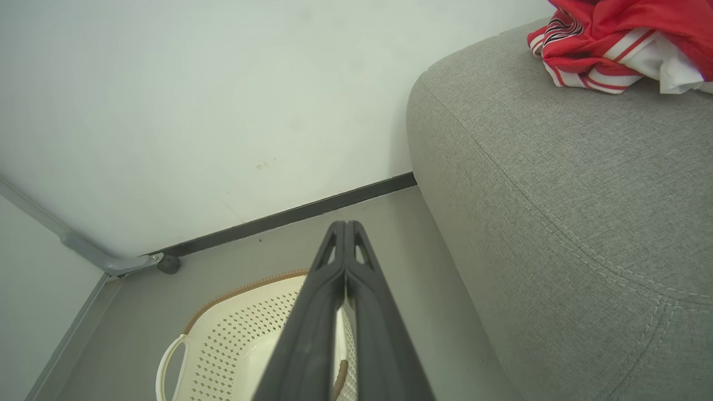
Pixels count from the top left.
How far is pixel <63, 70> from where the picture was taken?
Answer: That's 19.6 inches.
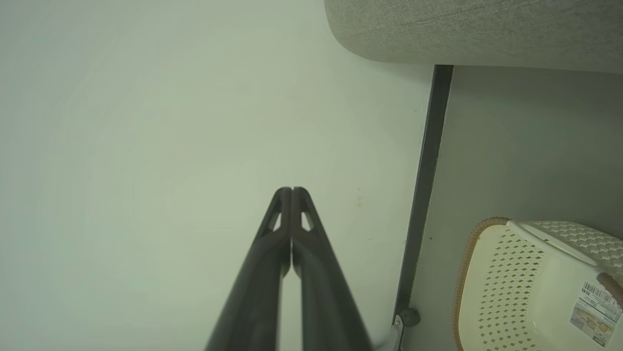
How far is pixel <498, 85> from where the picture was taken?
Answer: That's 21.5 inches.
